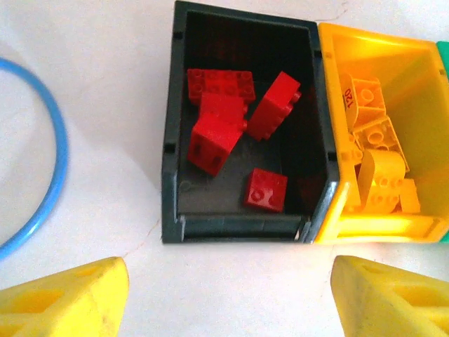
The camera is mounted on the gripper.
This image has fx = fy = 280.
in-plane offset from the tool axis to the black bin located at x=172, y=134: 3.6 centimeters to the left, then 1.5 centimeters up
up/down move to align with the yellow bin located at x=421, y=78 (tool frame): 3.7 centimeters up
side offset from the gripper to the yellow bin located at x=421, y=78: 18.2 centimeters to the right
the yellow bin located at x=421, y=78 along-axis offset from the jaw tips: 20.0 centimeters
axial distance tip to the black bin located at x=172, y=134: 9.9 centimeters
